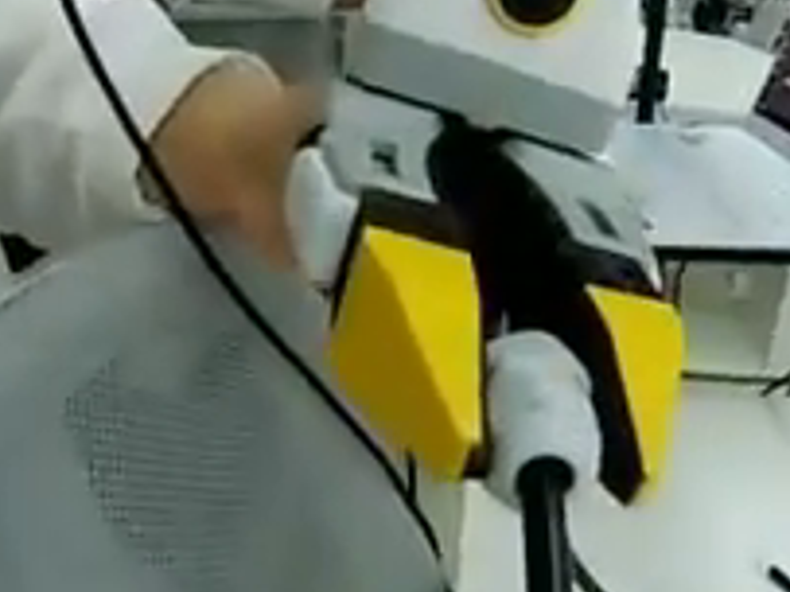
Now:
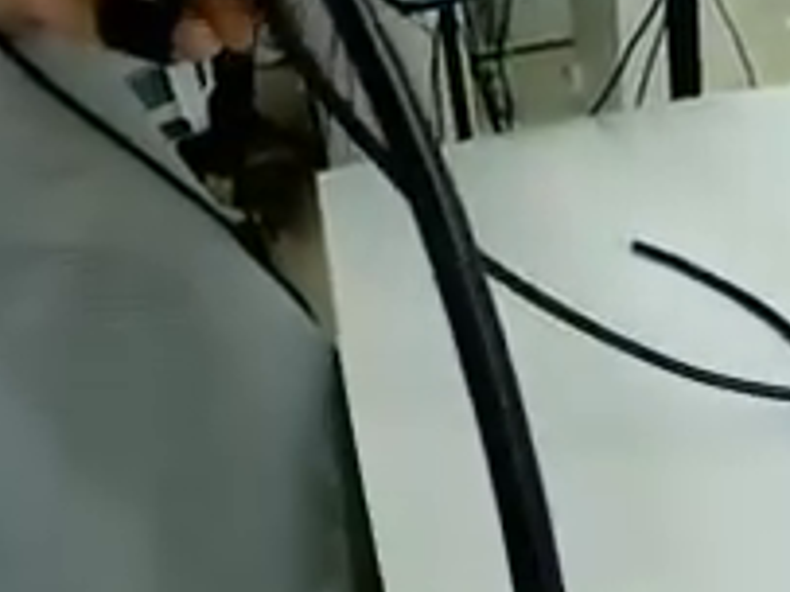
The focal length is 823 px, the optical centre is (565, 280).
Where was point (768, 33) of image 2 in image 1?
out of view
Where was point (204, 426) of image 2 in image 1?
out of view
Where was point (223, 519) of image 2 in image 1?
out of view
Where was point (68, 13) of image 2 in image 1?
[279, 254]
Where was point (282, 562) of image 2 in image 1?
out of view
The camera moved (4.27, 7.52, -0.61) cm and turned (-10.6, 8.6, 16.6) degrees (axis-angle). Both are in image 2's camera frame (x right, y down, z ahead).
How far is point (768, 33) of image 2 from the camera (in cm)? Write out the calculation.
Same point in image 1: out of view, so can't triangulate
Estimated depth ≈ 336.5 cm
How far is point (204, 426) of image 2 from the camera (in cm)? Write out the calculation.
Same point in image 1: out of view, so can't triangulate
Estimated depth ≈ 30.4 cm
